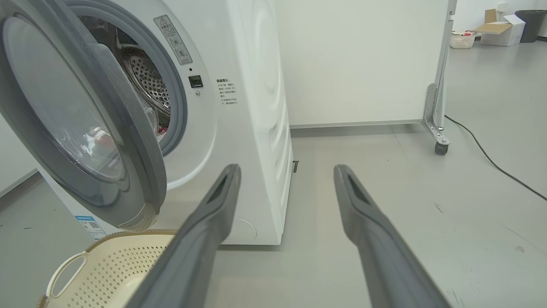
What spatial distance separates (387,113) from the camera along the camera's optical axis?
95.4 centimetres

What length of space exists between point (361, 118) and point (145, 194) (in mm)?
877

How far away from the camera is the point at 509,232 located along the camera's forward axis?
46.5 centimetres

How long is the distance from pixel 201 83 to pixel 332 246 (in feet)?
1.538

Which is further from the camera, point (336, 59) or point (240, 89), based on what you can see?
point (336, 59)

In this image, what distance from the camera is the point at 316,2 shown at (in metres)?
0.808

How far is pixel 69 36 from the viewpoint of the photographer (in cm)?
24.0

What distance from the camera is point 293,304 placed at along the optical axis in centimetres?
48.0

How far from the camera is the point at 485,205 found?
54.1 centimetres

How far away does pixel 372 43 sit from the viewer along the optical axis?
835 mm

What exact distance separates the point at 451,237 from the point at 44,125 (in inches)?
35.59

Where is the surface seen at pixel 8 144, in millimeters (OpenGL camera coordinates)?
(-1094, 40, -955)

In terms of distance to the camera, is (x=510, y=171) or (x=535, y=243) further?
(x=510, y=171)

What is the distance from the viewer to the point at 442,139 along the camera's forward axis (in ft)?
2.559

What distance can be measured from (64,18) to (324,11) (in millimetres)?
767

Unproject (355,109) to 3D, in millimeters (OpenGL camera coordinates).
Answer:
(331, 180, -969)

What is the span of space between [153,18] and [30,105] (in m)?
0.337

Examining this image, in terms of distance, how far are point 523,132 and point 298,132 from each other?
2.782 ft

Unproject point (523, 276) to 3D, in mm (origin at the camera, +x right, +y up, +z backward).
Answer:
(450, -219, -387)

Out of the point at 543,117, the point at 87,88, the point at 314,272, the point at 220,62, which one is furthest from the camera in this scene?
the point at 543,117

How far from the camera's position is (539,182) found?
1.781 ft

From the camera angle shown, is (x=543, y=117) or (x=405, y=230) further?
(x=543, y=117)

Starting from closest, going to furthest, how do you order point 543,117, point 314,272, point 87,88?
point 87,88, point 314,272, point 543,117
